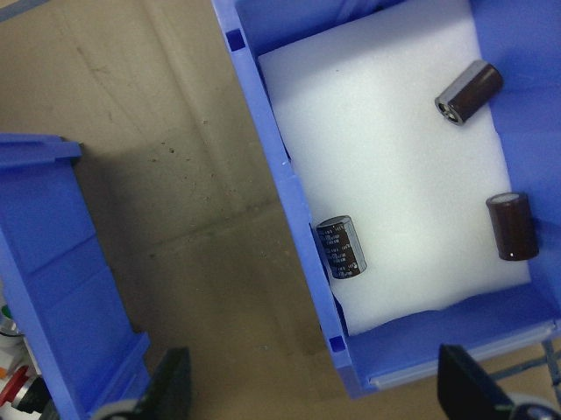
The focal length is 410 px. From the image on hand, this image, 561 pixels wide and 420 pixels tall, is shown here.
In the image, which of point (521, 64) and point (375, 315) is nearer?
point (521, 64)

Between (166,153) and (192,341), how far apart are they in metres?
0.183

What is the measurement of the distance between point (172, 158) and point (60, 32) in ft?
0.460

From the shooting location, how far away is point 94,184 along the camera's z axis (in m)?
0.366

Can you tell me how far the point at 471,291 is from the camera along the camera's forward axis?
0.380 m

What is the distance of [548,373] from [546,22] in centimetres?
33.1

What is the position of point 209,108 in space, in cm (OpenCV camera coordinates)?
(-6.6, -8.9, 35.5)

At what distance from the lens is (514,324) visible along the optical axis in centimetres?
33.5

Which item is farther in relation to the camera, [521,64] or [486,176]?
[486,176]

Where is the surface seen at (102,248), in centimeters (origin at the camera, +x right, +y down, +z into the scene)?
(-16.9, 3.7, 37.7)

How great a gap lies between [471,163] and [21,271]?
0.356m

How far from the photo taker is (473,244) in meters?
0.372

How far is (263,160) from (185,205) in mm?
82

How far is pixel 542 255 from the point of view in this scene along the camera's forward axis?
34.0 cm

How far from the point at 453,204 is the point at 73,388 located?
0.332 metres

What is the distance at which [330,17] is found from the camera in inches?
12.49

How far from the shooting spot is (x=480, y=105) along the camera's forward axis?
33.1 cm

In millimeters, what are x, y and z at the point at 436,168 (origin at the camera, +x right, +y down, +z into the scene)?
(136, -36, 360)

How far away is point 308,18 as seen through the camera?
0.304 m

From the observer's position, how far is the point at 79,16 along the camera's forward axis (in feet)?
1.119
